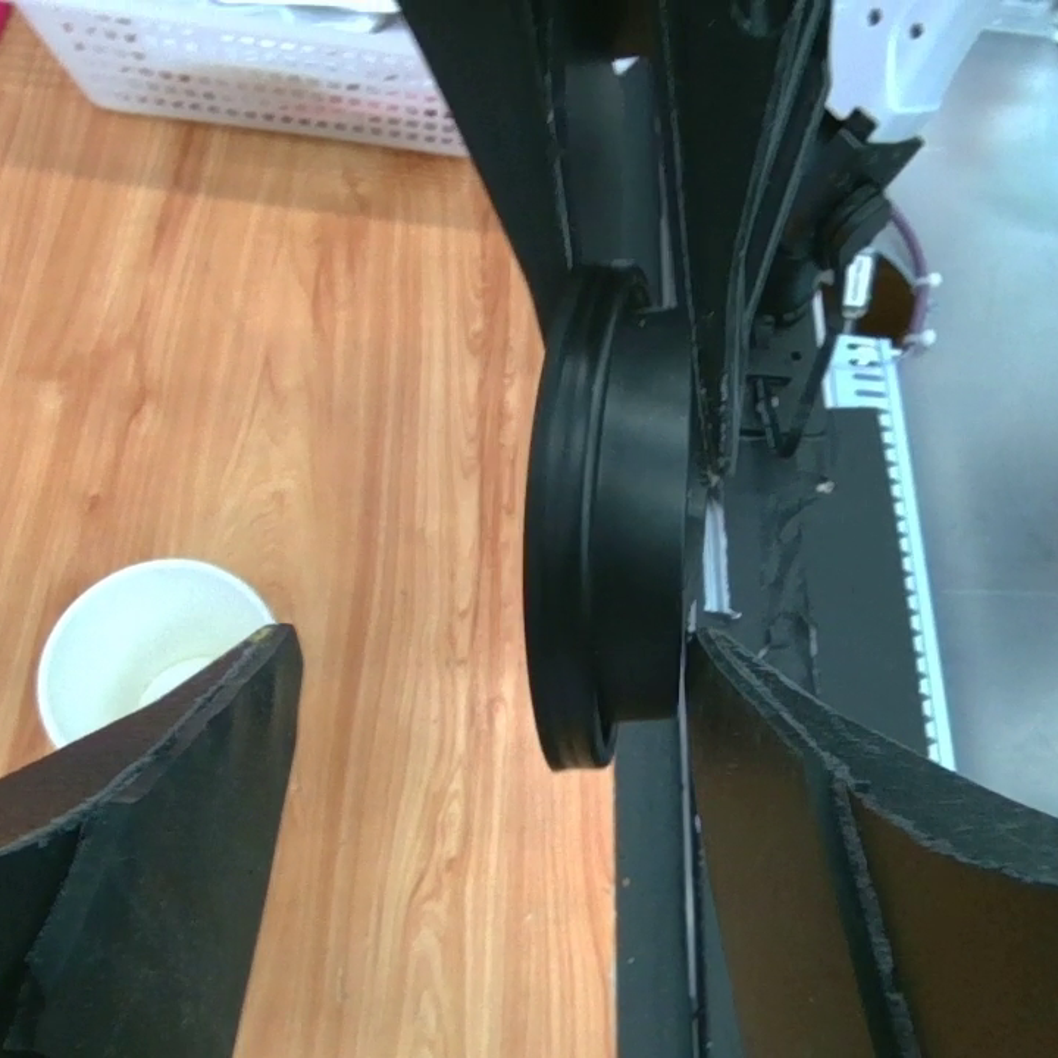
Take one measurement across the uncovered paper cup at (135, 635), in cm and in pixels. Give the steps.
Actual size ≈ 8.2 cm
Edge pixels: (37, 701), (229, 573)
Size in the image = √((229 - 37)² + (701 - 573)²) = 231 px
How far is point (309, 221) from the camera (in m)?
0.556
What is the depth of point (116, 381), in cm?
50.1
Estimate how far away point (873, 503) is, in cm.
51.4
